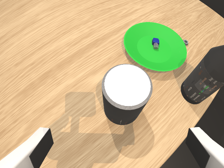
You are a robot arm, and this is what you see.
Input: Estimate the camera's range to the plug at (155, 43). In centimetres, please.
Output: approximately 37.5 centimetres
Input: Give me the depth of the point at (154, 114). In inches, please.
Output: approximately 12.0 inches
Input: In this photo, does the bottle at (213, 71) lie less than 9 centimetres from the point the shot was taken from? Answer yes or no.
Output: no
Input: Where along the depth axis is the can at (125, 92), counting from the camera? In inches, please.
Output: approximately 8.1 inches
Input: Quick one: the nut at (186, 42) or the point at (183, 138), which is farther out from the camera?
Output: the nut at (186, 42)
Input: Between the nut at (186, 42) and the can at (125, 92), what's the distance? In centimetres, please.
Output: approximately 31.0 centimetres
